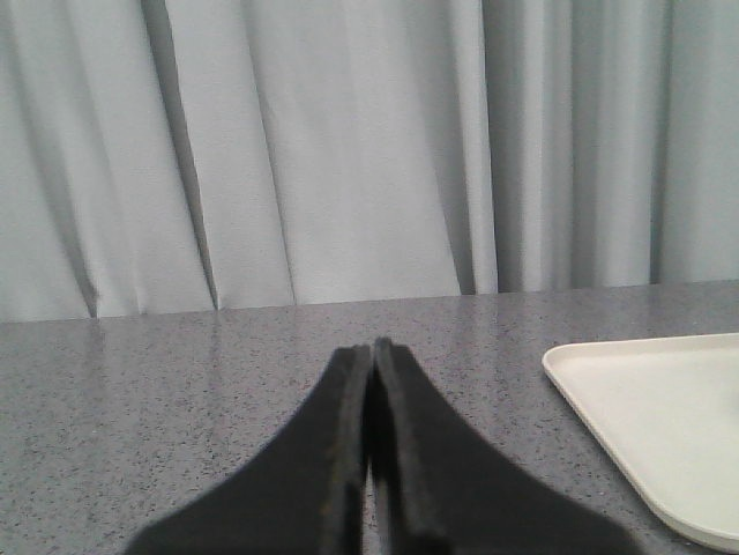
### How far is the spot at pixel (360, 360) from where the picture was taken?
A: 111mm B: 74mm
A

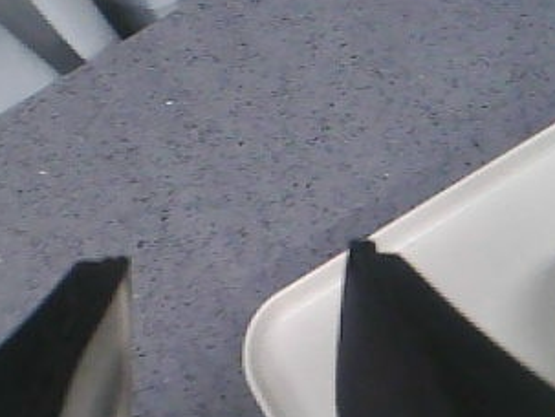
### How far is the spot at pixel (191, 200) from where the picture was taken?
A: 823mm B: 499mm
B

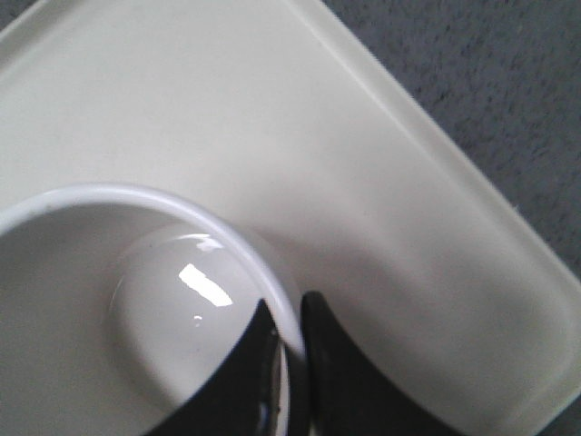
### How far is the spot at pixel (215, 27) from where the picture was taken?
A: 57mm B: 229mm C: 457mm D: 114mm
B

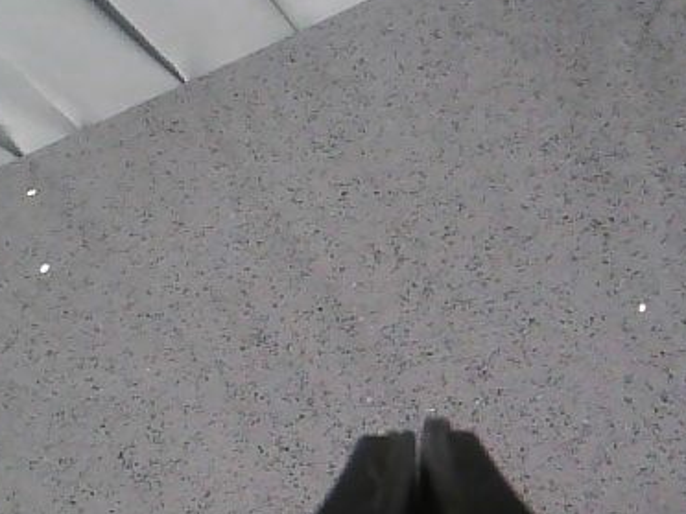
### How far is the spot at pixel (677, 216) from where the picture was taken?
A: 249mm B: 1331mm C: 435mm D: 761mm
C

